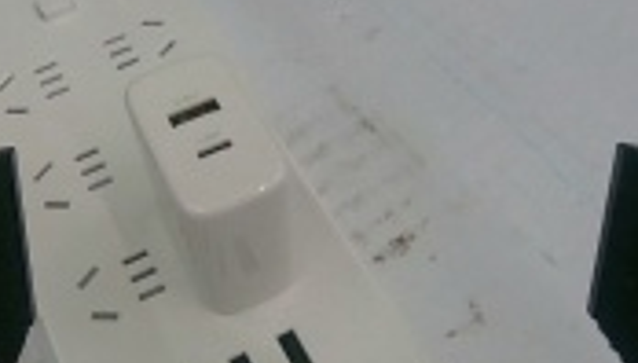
> is the spot at [181, 152] behind the spot at [53, 64] depth-wise
no
> Depth order question: does the white charger at pixel [218, 181] come after the spot at [27, 82] going away from the camera?
no
> Taking 9.2 centimeters as the threshold, is the spot at [188, 181] beyond it from the camera?
yes
> Answer this for the image: the spot at [265, 64] closer to the camera than the spot at [471, 357]?
no
